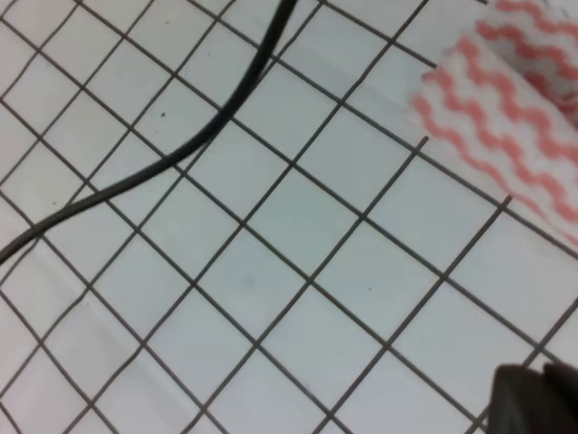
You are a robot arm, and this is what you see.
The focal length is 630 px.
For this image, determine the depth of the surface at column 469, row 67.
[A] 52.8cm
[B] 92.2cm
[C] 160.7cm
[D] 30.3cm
[D]
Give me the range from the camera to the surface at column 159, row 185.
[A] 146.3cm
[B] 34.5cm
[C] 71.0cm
[B]
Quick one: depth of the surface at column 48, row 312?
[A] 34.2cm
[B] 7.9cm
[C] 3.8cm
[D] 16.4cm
[A]
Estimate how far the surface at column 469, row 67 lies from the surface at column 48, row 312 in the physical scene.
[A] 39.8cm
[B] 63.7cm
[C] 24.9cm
[C]
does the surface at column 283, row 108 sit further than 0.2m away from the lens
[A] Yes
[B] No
[A]
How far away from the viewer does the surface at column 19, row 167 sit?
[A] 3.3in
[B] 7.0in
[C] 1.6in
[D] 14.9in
[D]
